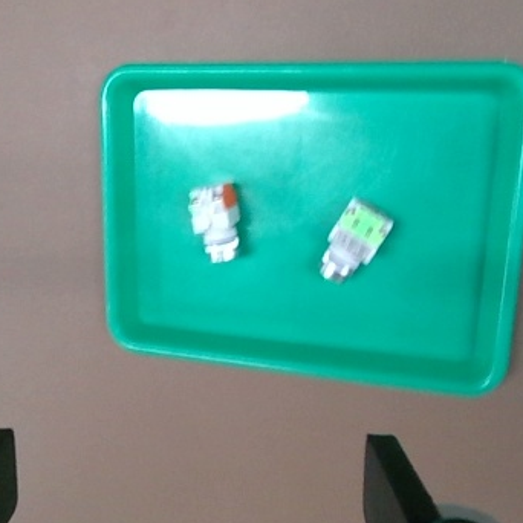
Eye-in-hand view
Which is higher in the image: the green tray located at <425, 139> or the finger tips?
the green tray located at <425, 139>
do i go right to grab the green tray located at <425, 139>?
yes
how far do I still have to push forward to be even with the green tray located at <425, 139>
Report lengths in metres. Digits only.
0.305
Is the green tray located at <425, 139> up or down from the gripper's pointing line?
up
